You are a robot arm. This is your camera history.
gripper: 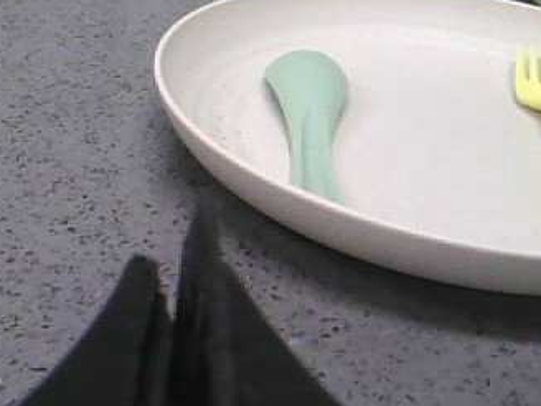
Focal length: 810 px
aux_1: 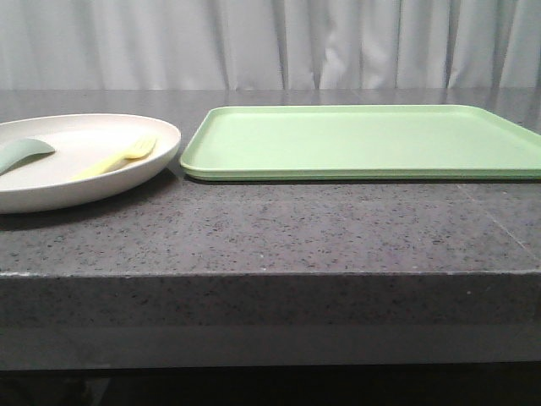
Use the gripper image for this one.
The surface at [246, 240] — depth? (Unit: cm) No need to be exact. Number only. 26
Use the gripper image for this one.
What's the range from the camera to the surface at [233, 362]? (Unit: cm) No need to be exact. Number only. 9
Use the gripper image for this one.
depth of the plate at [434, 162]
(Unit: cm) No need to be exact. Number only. 31
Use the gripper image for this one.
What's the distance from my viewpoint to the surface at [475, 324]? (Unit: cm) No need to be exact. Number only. 24
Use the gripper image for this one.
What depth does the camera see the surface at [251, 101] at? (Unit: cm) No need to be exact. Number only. 34
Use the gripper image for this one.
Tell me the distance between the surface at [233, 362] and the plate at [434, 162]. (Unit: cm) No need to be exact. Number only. 24
